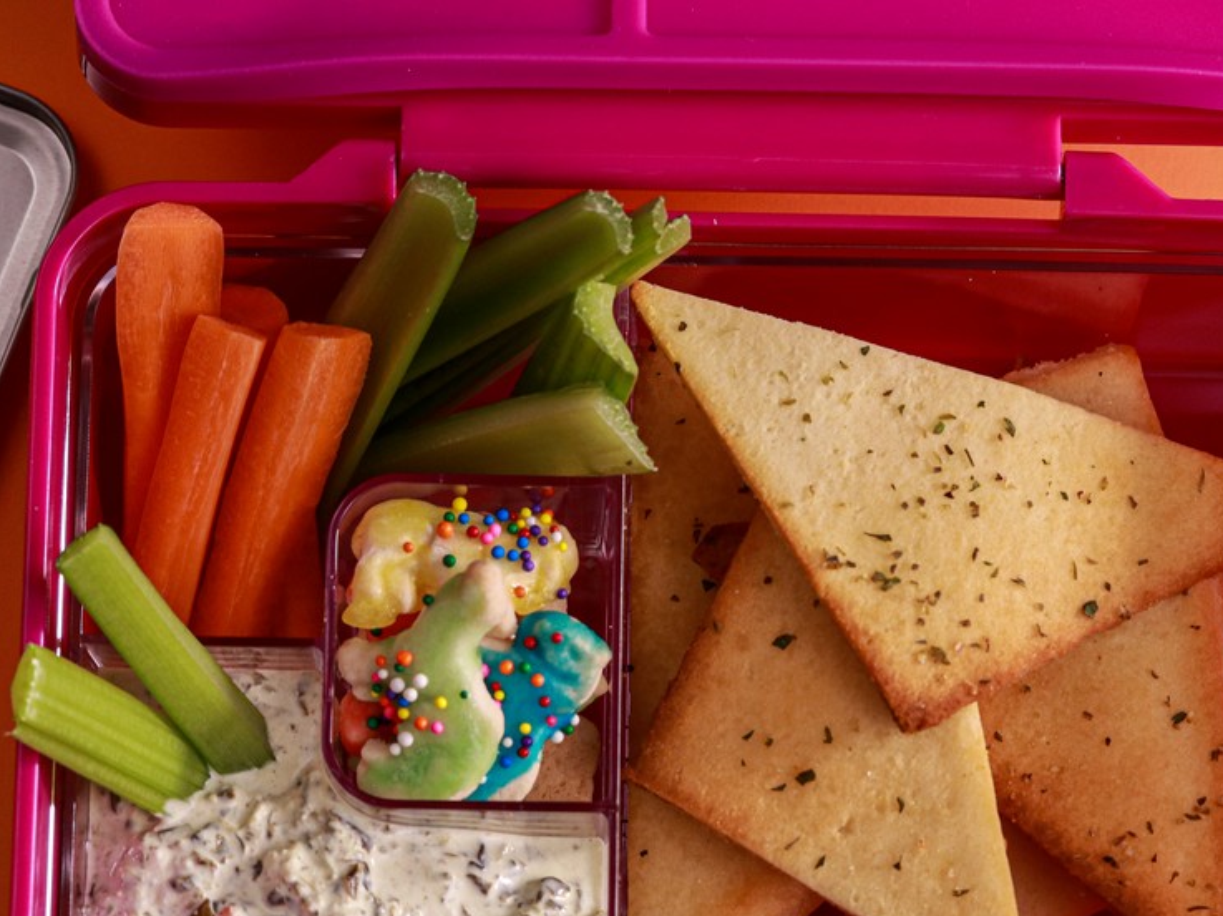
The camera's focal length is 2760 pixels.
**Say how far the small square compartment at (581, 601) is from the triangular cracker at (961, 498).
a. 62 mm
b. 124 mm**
a.

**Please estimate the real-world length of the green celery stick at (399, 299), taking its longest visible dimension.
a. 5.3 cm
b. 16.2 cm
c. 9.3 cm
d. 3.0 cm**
a.

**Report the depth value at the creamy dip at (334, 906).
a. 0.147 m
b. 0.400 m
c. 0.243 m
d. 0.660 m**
b.

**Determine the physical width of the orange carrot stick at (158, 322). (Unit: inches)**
0.6 in

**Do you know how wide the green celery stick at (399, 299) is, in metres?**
0.014 m

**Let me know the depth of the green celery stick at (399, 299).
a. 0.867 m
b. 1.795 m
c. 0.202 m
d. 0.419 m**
d.

